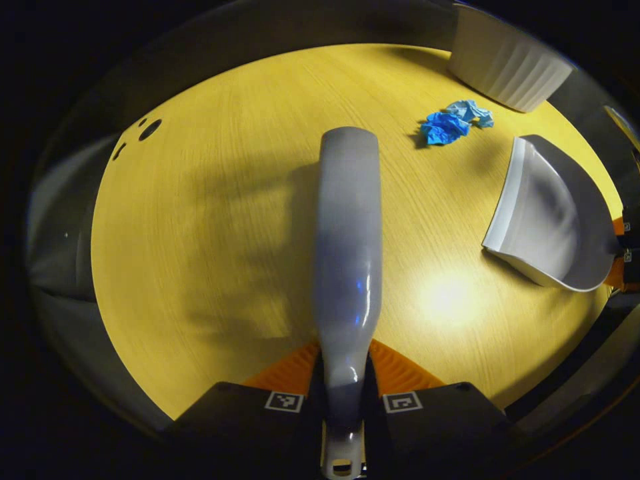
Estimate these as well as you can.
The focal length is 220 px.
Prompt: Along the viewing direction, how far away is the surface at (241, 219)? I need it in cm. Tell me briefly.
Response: Roughly 16.3 cm from the viewpoint.

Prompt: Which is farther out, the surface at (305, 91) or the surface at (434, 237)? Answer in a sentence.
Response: My answer is the surface at (305, 91).

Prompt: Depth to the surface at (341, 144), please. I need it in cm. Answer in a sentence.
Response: It's 10.9 cm away.

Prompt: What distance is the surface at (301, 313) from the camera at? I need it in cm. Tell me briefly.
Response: Roughly 14.6 cm from the viewpoint.

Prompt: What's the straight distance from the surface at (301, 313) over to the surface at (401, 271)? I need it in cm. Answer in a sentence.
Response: They're about 8.2 cm apart.

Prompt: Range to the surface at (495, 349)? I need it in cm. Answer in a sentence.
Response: I'd estimate 12.3 cm.

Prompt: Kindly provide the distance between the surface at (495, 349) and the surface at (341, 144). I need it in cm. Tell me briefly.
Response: Straight line: 23.5 cm.

